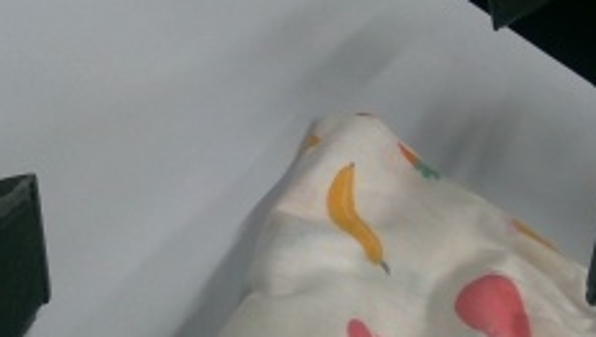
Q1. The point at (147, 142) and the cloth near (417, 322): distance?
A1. 11.4 cm

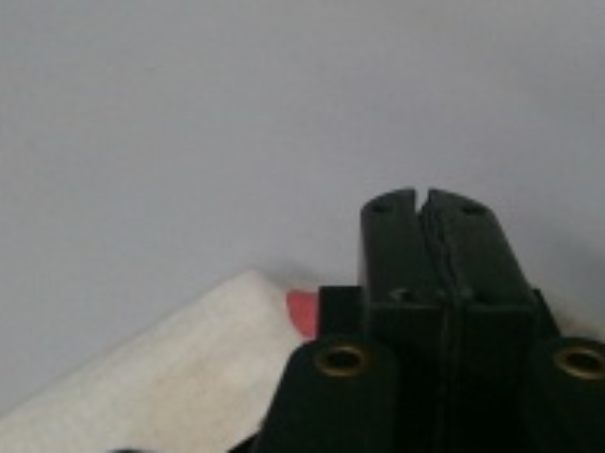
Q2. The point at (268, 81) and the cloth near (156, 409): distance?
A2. 9.2 cm

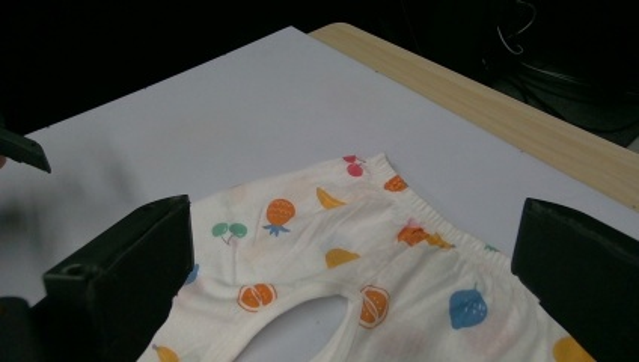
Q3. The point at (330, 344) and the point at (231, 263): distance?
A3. 9.9 cm

